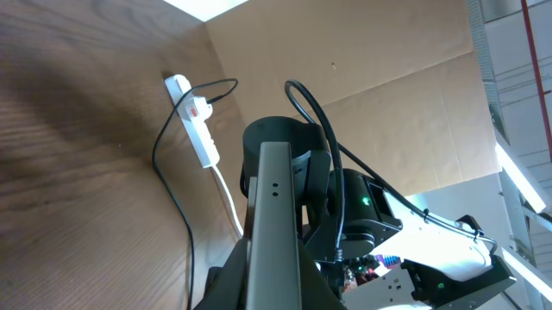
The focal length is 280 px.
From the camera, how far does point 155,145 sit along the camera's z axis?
48.3 centimetres

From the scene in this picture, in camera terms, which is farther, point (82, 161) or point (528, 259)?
point (528, 259)

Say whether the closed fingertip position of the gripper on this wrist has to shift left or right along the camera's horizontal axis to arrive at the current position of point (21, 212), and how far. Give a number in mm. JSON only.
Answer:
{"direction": "left", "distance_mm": 237}

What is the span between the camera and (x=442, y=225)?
0.32 m

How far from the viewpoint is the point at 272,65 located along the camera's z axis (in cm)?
94.6

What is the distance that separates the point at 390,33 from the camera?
846 mm

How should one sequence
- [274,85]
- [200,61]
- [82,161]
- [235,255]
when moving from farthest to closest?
[274,85] > [200,61] > [82,161] > [235,255]

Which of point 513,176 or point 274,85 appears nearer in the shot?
point 274,85

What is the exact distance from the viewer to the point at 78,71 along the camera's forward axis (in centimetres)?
37.5

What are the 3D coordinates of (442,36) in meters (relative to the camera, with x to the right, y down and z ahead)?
(0.485, -0.353, 0.821)

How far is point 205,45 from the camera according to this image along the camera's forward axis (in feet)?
2.98

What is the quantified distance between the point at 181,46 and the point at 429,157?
0.83 metres

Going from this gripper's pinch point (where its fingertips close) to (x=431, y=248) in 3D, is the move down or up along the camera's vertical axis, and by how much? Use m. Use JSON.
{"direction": "down", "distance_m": 0.070}

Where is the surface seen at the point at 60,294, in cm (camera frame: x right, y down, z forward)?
(-20.8, 13.4, 26.6)

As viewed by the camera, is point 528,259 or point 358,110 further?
point 528,259

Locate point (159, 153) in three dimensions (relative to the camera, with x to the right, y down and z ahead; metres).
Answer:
(-0.206, -0.003, 0.488)

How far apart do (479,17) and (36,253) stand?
3437 millimetres

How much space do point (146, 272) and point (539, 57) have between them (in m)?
3.55

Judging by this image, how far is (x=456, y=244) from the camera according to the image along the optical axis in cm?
31.5

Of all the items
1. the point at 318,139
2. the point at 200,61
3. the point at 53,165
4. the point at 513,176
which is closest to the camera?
the point at 318,139

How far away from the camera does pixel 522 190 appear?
2525 mm

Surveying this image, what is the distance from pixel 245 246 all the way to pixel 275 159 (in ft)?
0.12

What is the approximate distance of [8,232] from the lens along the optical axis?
0.24 meters

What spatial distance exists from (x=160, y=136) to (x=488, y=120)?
942 millimetres

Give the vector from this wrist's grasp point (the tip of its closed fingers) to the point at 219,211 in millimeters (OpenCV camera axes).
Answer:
(-130, 92, 534)

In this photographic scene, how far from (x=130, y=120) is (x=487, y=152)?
1.02 metres

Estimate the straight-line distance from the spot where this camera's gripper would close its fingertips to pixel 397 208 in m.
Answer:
0.24
